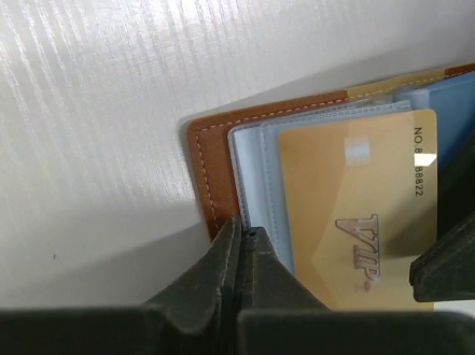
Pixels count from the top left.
Input: What's the spacing between the jaw tips and the pocketed tan-gold card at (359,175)? Give it in metres. Return JSON.
Output: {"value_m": 0.043}
